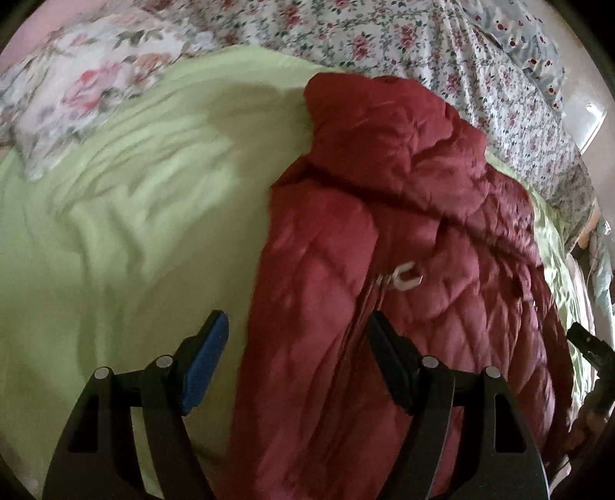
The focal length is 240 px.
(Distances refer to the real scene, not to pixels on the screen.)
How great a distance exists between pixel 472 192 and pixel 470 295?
0.120 m

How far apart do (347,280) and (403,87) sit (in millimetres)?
350

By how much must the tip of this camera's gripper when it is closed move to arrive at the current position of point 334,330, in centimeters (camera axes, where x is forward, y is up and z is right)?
(0.8, -1.3, 2.4)

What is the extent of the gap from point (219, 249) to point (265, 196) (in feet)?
0.217

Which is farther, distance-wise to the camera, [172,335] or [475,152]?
[475,152]

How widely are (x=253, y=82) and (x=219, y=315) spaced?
13.48 inches

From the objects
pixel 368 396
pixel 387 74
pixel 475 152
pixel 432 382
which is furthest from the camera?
pixel 387 74

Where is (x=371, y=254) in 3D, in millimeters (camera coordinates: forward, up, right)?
(170, -2, 55)

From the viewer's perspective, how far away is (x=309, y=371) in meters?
0.122

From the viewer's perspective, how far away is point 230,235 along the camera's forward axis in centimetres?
17.4

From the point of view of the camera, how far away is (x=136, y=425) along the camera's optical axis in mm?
92

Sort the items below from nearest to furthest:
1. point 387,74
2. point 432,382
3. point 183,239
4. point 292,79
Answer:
point 432,382 → point 183,239 → point 292,79 → point 387,74

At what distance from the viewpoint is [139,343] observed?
4.62 inches

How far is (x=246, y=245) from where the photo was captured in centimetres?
17.4

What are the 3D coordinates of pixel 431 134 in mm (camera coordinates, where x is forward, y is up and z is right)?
(216, 134, 154)

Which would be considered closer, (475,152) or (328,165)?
(328,165)

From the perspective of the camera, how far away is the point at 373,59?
0.341 m

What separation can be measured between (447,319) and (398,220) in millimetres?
94

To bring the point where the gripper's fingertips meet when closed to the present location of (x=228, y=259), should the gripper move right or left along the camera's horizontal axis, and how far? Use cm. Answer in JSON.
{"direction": "left", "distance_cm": 4.9}

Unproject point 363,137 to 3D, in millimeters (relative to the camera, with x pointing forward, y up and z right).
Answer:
(205, 111, 65)

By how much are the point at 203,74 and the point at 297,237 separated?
325 millimetres

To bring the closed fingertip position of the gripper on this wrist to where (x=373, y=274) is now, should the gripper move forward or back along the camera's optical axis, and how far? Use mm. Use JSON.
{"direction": "forward", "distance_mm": 36}

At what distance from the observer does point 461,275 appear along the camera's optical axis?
18.2cm

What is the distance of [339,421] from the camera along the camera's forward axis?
115 mm

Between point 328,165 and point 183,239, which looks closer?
point 183,239

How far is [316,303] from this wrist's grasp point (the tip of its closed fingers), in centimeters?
1.6

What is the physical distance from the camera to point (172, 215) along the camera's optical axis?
6.53 inches
